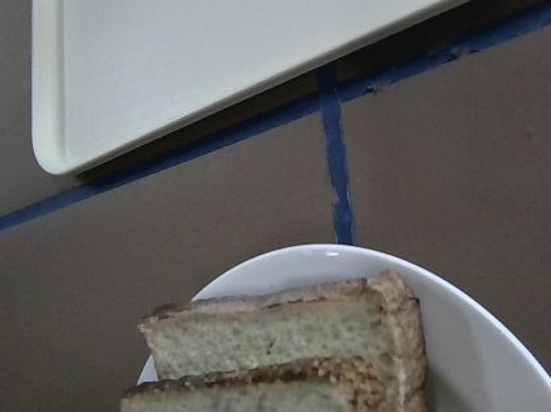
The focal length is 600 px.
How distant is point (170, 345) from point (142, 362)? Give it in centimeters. 9.5 cm
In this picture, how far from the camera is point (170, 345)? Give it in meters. 0.227 m
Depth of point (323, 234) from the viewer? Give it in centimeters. 25.7 cm
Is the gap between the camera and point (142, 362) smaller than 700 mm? yes
